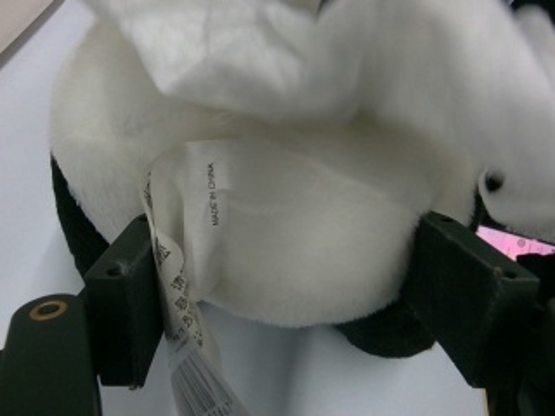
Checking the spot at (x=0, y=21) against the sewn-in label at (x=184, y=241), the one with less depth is the sewn-in label at (x=184, y=241).
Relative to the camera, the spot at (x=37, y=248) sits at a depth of 0.18 m.
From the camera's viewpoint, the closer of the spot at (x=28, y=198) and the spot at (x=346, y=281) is the spot at (x=346, y=281).
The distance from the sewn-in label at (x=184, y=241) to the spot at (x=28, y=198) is 0.15 m.
